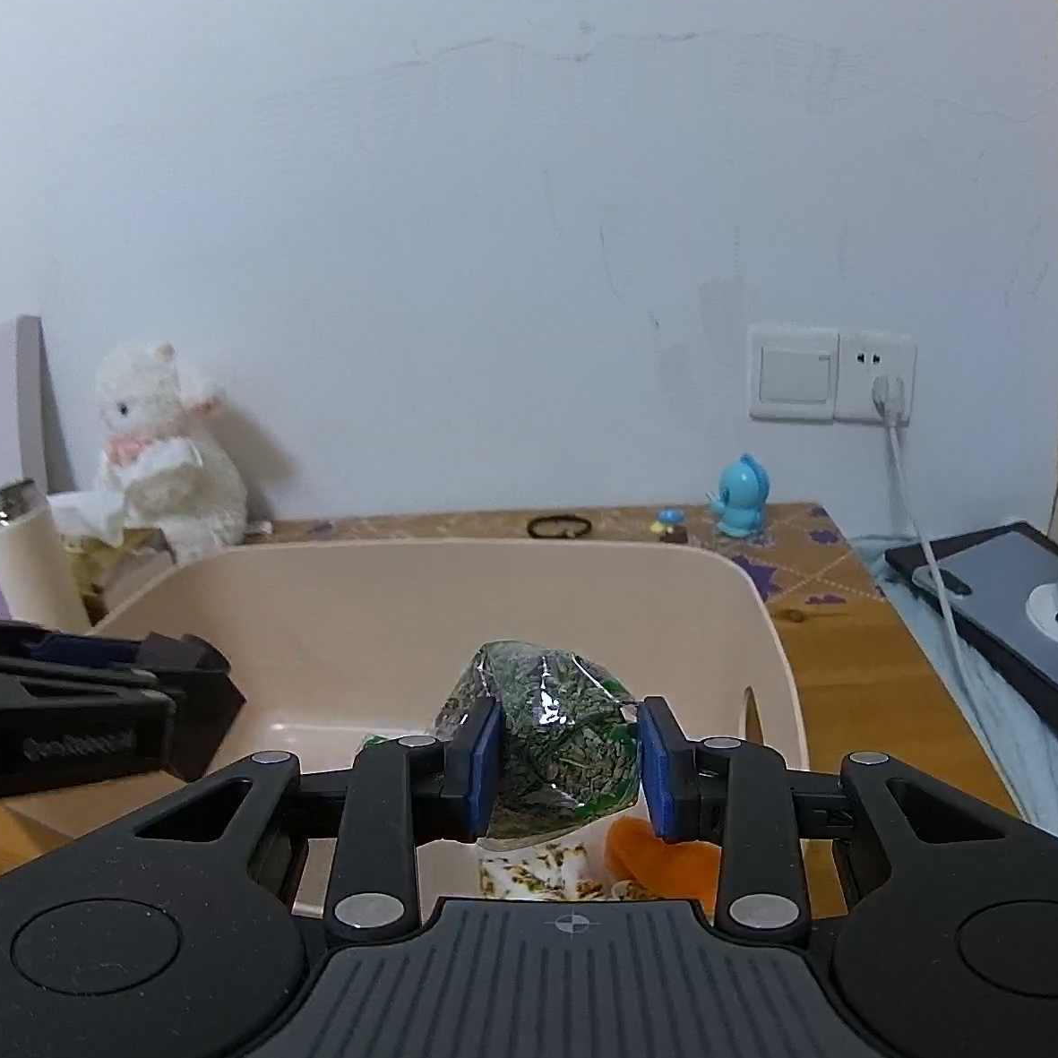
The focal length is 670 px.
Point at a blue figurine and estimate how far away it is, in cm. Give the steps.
Pixel: (742, 495)
Endpoints: (733, 537), (745, 454)
Apparent span = sqrt((745 - 733)**2 + (537 - 454)**2) = 84 px
Physical span ~ 7.5 cm
Distance from the camera = focal length * physical span / apparent span = 670 * 7.5 / 84 = 59.8 cm
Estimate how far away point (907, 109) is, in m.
0.468
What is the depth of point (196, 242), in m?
0.535
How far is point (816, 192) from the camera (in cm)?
51.7
